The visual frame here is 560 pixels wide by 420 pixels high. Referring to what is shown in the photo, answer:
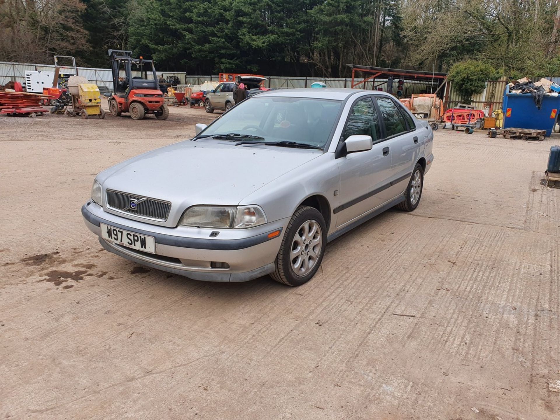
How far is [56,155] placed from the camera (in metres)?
9.66

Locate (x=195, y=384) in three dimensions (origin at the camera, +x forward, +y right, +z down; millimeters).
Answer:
(2457, -478, 984)

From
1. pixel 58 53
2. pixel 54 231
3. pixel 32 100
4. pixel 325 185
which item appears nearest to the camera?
pixel 325 185

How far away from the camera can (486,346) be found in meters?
2.87

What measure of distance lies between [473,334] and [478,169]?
6964 millimetres

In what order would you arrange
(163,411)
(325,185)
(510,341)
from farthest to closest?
(325,185) → (510,341) → (163,411)

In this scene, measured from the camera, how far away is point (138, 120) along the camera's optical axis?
18.2 meters

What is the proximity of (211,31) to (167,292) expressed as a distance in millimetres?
42362

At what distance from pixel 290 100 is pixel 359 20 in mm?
35289

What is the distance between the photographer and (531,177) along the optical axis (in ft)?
27.3

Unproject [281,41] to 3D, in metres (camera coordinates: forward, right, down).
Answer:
(39.44, 0.12, -15.22)

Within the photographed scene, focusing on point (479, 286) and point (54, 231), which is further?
point (54, 231)

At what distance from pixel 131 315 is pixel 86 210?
110 cm

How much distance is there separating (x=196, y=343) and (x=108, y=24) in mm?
55833

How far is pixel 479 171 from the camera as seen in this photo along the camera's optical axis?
352 inches

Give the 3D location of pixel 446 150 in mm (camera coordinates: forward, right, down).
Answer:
(11844, 4515, -1606)

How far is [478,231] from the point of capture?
5.15 metres

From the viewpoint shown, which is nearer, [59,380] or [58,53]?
[59,380]

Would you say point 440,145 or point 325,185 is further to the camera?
point 440,145

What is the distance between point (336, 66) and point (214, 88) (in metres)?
17.9

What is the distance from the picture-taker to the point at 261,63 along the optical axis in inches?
1751

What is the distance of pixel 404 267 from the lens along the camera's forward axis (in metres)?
4.08

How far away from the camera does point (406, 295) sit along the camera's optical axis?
3525 millimetres
